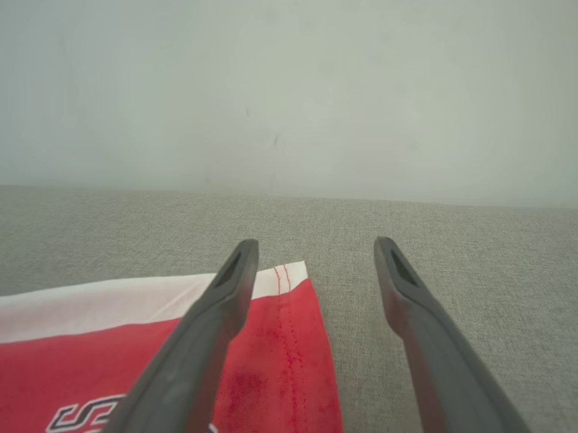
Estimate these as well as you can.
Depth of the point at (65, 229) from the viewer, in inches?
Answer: 9.9 inches
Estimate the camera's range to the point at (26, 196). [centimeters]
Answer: 32.0 centimeters
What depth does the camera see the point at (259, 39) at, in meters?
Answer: 0.356 meters
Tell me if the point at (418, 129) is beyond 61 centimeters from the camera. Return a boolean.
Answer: false
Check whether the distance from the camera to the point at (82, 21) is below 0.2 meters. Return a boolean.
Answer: false
